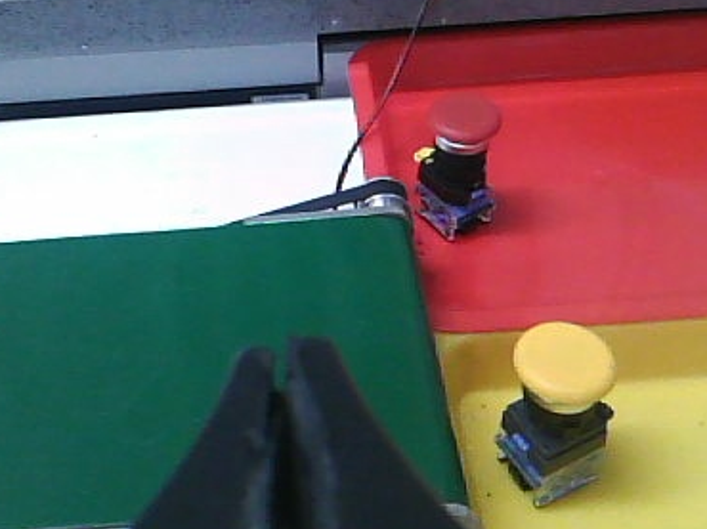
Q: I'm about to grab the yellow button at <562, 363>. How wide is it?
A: 3.6 centimeters wide.
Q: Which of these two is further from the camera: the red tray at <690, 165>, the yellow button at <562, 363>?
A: The red tray, by depth.
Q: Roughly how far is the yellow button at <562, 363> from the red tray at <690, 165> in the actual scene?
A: I get 24.7 centimeters.
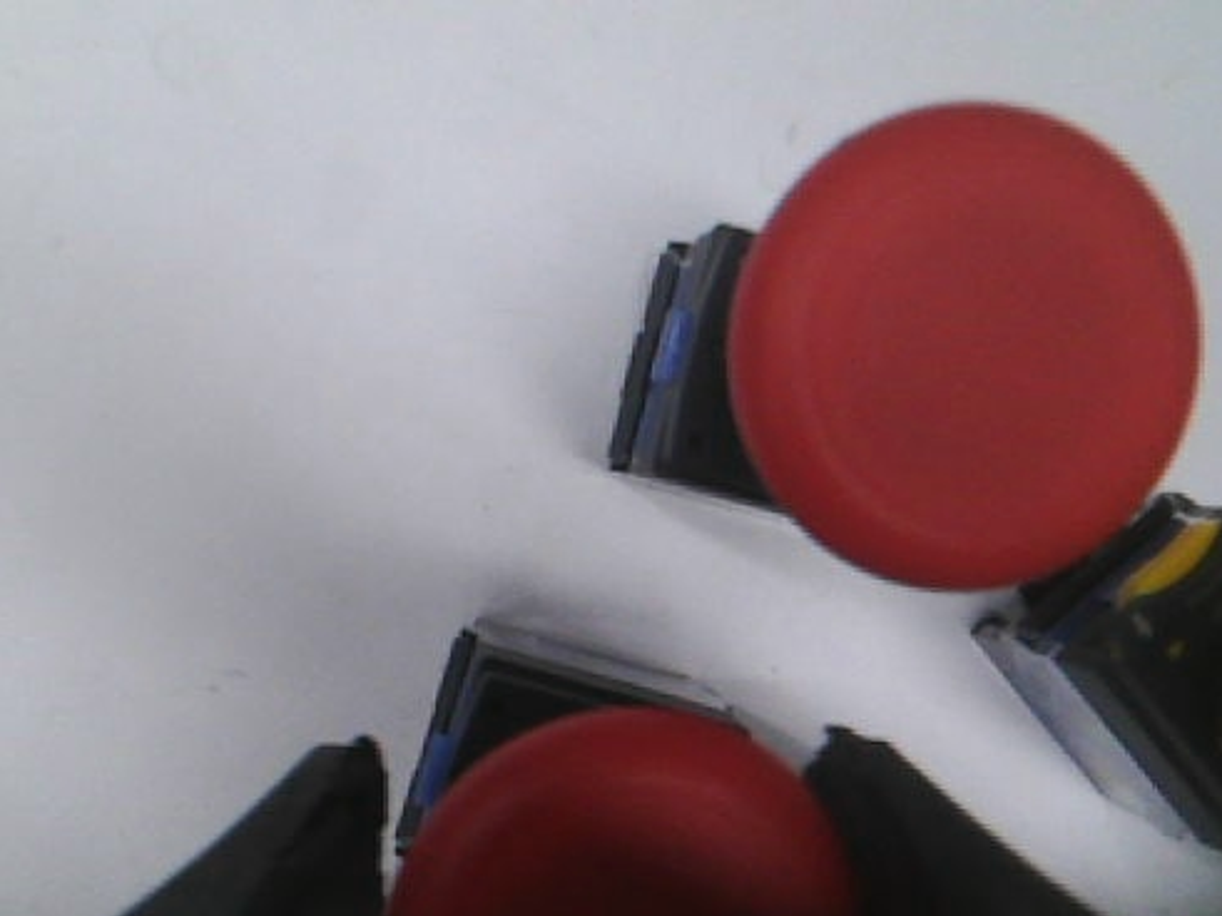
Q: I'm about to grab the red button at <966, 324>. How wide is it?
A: 3.8 centimeters wide.
